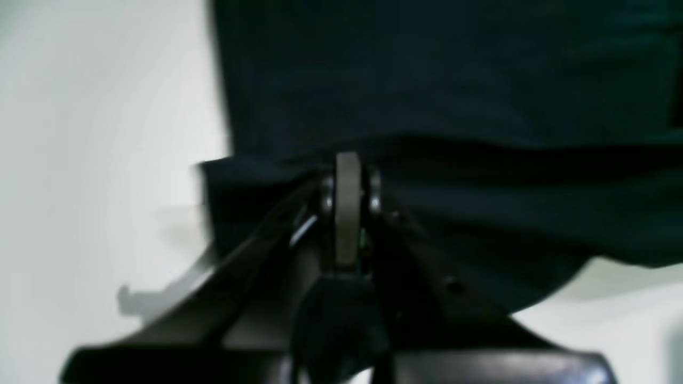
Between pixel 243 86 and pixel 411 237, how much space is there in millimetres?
179

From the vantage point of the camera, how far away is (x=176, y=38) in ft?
0.72

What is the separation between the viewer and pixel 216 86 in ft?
0.69

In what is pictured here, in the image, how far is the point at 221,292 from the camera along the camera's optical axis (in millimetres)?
61

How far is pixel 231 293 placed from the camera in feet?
0.20

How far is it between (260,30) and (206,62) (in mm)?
46

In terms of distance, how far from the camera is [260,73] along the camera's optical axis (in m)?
0.20

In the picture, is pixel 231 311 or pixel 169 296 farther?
pixel 169 296

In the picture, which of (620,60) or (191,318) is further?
(620,60)

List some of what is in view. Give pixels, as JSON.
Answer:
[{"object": "cloth", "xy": [426, 96]}]

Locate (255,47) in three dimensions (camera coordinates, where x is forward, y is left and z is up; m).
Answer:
(0.211, 0.067, 0.108)

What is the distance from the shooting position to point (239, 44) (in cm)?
21.3

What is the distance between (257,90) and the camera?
0.660 ft

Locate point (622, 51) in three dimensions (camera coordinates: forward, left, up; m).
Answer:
(0.221, -0.214, 0.112)

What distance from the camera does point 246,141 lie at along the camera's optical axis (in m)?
0.20

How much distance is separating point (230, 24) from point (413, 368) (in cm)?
25.0

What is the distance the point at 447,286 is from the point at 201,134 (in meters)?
0.20

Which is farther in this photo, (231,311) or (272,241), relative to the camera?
(272,241)
